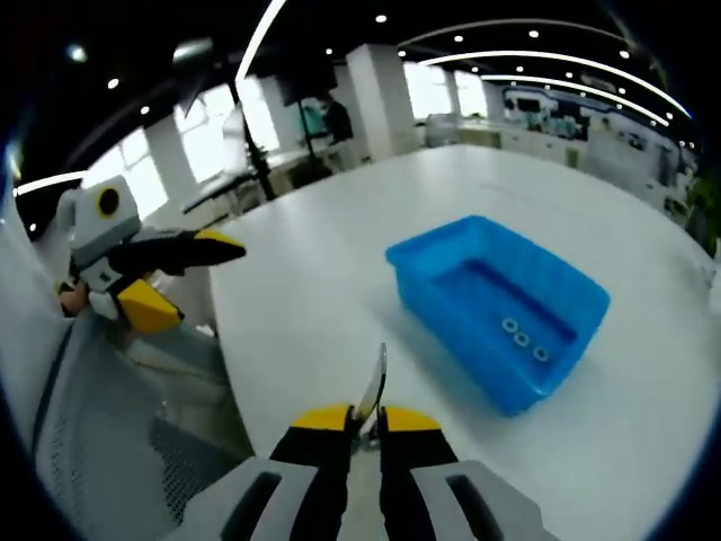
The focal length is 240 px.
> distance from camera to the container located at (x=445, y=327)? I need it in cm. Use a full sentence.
Along the camera's viewing axis, the container located at (x=445, y=327) is 16.6 cm out.
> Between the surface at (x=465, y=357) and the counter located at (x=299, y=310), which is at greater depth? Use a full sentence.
Measured from the camera, the farther of the surface at (x=465, y=357) and the counter located at (x=299, y=310) is the counter located at (x=299, y=310).
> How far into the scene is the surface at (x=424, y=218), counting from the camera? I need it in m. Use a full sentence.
From where the picture was taken, the surface at (x=424, y=218) is about 0.365 m away.
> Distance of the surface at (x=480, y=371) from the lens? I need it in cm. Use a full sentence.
The distance between the lens and the surface at (x=480, y=371) is 14.3 cm.
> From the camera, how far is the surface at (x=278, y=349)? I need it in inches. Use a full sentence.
The z-distance from the camera to the surface at (x=278, y=349) is 8.4 in.
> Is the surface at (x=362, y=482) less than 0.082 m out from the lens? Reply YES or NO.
NO
